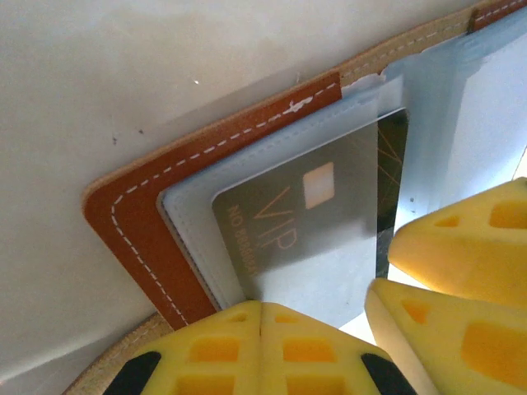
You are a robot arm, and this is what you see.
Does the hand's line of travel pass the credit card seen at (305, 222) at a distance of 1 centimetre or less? No.
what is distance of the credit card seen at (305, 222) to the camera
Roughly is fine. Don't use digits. Eight centimetres.
